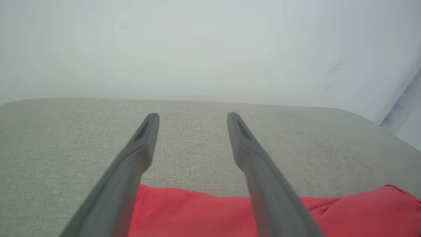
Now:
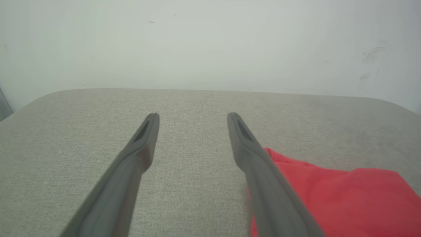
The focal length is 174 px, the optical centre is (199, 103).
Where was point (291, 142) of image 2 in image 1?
hidden
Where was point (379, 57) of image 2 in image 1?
[343, 70]
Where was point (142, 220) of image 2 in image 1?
out of view
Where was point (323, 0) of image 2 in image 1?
[294, 15]
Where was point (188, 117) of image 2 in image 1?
[160, 134]
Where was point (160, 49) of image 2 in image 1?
[132, 56]
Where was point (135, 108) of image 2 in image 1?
[101, 124]
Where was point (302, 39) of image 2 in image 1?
[275, 52]
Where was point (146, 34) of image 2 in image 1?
[117, 40]
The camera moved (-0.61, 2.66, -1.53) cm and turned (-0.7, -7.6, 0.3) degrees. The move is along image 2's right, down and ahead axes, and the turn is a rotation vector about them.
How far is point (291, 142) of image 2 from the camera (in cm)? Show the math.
In image 1: hidden, so can't triangulate
Depth by eye ≈ 30.7 cm
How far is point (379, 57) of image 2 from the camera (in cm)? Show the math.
In image 1: (343, 70)
Lens distortion: too large to triangulate
Depth by eye ≈ 65.5 cm
